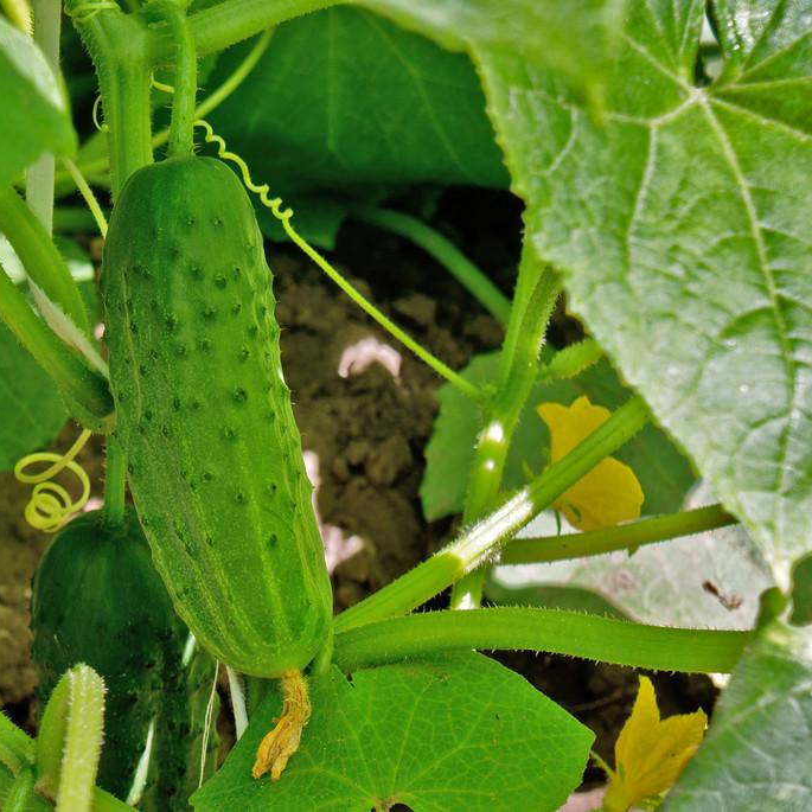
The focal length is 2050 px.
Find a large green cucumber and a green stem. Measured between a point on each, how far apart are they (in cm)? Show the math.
Large green cucumber: pixel (212, 416), depth: about 41.3 cm
Green stem: pixel (542, 640), depth: about 42.7 cm
Gap across the image: about 8.3 cm
Depth gap = 42.7 - 41.3 = 1.4 cm
Total distance = sqrt(gap across the image^2 + depth gap^2) = sqrt(8.3^2 + 1.4^2) = 8.4 cm
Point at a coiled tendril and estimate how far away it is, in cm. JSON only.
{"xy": [326, 267], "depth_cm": 51.2}
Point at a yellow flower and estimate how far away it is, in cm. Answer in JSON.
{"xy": [599, 483], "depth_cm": 53.1}
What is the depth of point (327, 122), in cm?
64.4
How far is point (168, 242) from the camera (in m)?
0.412
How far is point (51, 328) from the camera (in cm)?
44.3
